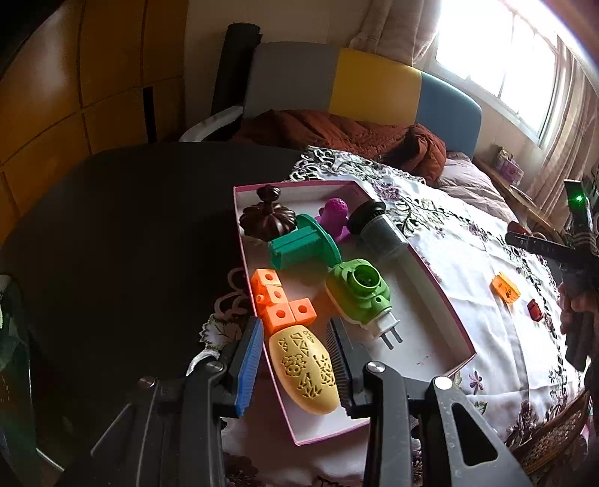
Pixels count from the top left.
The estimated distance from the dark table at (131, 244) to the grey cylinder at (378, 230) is 30.4 cm.
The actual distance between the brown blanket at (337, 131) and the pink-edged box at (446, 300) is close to 69.1 cm.
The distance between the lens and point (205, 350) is 17.3 cm.
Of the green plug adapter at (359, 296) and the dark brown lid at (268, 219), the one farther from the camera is the dark brown lid.
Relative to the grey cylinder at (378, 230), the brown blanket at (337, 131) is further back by 44.6 cm.
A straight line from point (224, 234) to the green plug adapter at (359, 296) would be 17.5 cm long.
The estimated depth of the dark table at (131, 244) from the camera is 24.3 cm.
